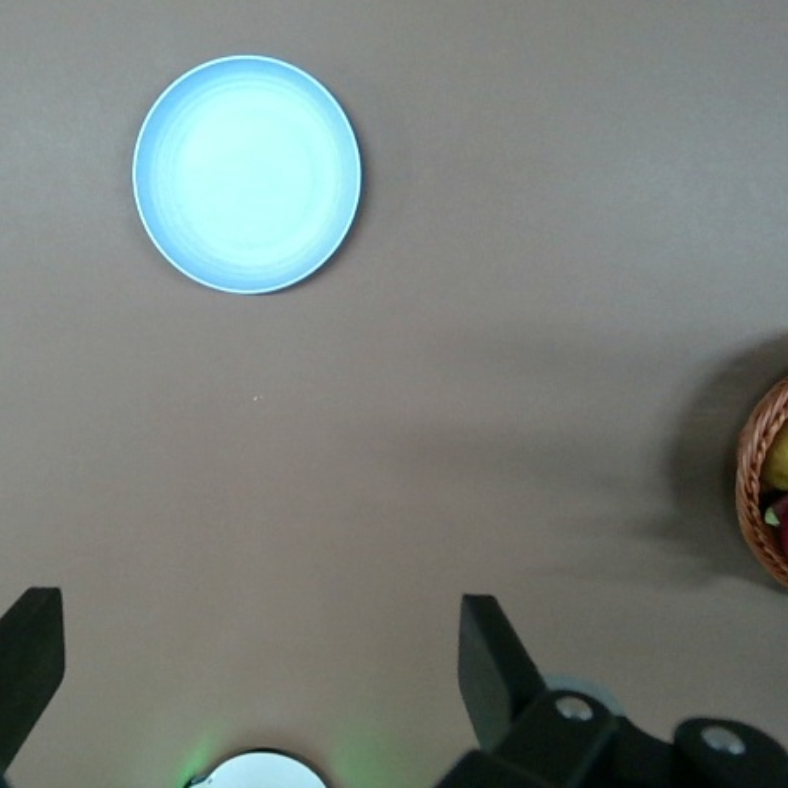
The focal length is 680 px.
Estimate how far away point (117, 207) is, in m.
0.622
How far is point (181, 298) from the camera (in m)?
0.635
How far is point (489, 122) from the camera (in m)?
0.585
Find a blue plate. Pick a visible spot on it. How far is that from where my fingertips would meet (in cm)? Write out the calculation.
Where the fingertips would meet: pixel (262, 632), depth ≈ 16.4 cm
Blue plate: pixel (247, 160), depth ≈ 59.9 cm
Ahead = object depth - fingertip depth = 59.9 - 16.4 = 43.5 cm
Right of the fingertips ≈ -4.0 cm
Down from the fingertips ≈ -25.5 cm
Straight-line distance = √(ahead² + right² + down²) = √(43.5² + (-4.0)² + (-25.5)²) = 50.6 cm
